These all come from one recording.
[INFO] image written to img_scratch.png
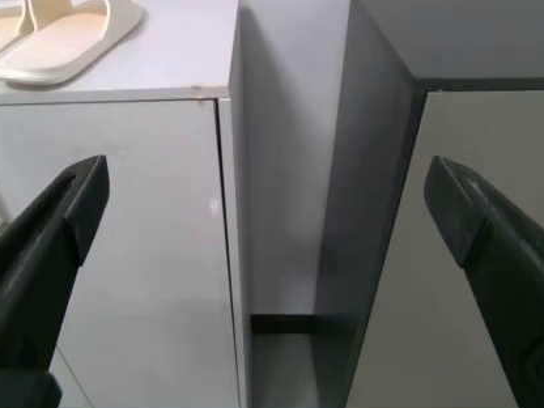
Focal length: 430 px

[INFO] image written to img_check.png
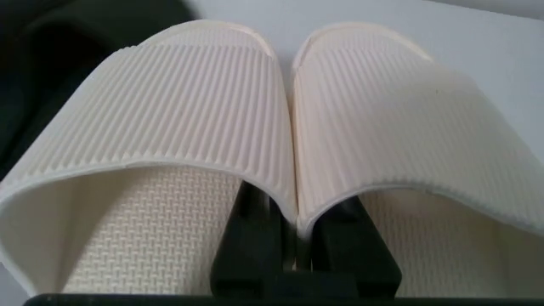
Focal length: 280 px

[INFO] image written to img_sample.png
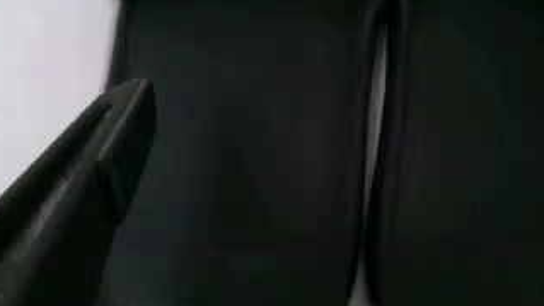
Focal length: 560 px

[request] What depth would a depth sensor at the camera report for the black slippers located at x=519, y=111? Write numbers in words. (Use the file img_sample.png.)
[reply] Seven inches.
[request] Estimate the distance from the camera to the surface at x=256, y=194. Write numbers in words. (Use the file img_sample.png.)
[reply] Seven inches.
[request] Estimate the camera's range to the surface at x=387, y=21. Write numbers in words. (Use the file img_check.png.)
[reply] Twelve inches.
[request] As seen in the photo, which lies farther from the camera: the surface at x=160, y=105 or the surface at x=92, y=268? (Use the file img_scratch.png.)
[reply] The surface at x=92, y=268.
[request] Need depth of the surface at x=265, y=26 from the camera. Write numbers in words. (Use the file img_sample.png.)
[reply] Eight inches.
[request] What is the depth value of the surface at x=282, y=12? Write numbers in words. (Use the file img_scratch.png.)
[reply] Twenty-five inches.
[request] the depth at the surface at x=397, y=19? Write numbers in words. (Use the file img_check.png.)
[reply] Twelve inches.
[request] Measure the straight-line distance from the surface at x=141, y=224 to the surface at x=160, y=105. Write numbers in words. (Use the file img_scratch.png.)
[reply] Six inches.
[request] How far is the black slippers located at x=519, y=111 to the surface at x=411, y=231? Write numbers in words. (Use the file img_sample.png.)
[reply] Two inches.
